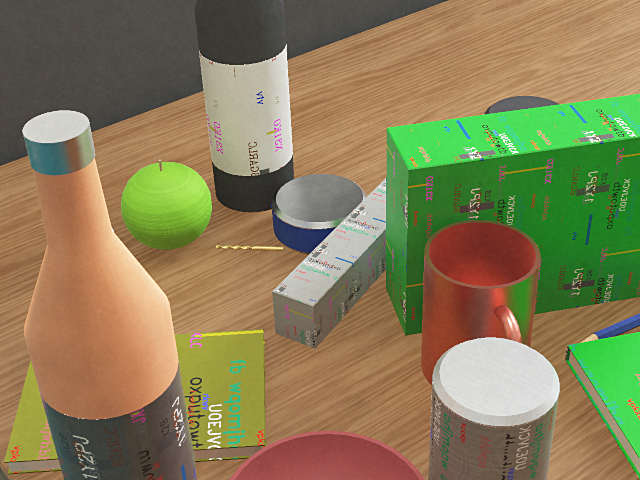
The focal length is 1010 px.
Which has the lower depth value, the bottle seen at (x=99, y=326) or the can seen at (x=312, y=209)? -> the bottle
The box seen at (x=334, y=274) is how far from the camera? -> 30.7 in
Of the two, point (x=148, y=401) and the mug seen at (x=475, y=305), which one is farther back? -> the mug seen at (x=475, y=305)
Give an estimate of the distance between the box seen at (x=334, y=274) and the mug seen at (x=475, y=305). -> 5.6 in
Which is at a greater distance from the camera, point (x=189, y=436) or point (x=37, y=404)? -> point (x=37, y=404)
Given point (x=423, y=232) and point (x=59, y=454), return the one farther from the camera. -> point (x=423, y=232)
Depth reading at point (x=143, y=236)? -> 33.8 in
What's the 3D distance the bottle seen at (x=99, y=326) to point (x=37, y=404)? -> 10.2 in
